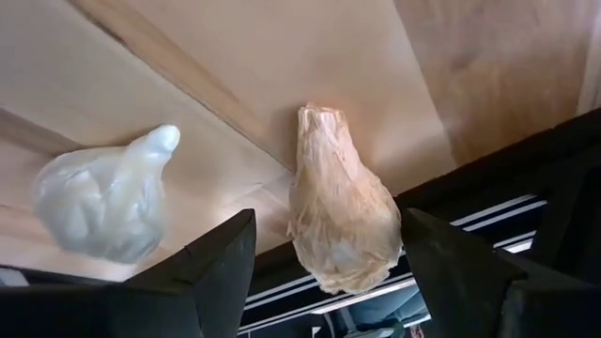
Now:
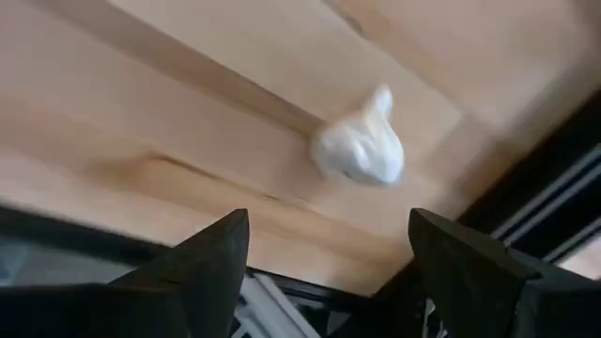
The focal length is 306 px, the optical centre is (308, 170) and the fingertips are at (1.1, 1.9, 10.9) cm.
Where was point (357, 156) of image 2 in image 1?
[70, 220]
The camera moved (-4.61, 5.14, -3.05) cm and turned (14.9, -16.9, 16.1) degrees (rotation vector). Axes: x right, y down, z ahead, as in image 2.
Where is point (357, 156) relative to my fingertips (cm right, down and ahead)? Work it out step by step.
Match in image 1: (70, 220)
Lens distortion: small
Without the rotation = (70, 220) rotated by (-14.9, 16.9, -16.1) degrees = (206, 342)
Parallax in y = 342 - 156 = 186 px
Pixels from centre = 342 - 170 = 172 px
Depth = (focal length * move down - pixels from centre * move ahead) / parallax = (306 * 5.14 - 172 * (-3.05)) / 186 = (1572.84 - (-524.6)) / 186 = 2097.44 / 186 = 11.3 cm
Right of the camera = (x - centre x) * depth / focal length = (357 - 308) * 11.3 / 306 = 1.8 cm
Down from the camera = (y - centre y) * depth / focal length = (156 - 170) * 11.3 / 306 = -0.5 cm
Offset = (right, down, depth) - fingertips = (1.8, -0.5, 11.3) - (1.1, 1.9, 10.9) = (0.7, -2.4, 0.4) cm
Between the fingers? no
